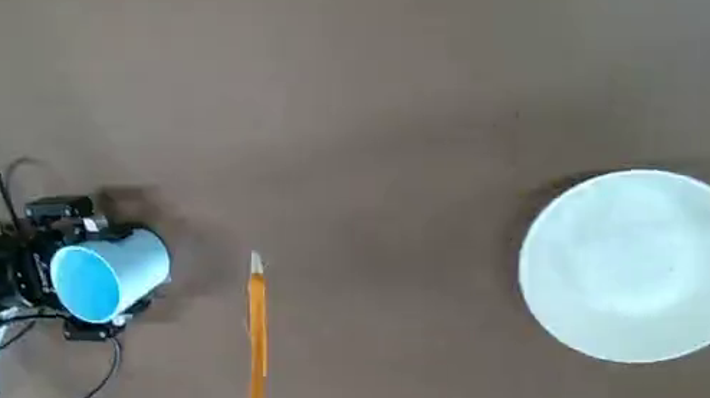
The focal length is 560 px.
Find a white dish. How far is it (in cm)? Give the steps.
Position in the image: (633, 260)
Opposite edges: (632, 171), (632, 361)
Apparent span = 361 − 171 = 190 px
Physical span ≈ 11.6 cm
Depth = focal length × physical span / apparent span = 560 × 11.6 / 190 = 34.2 cm
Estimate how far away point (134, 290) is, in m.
0.481
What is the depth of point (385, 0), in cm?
37.4
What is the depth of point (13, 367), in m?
0.720
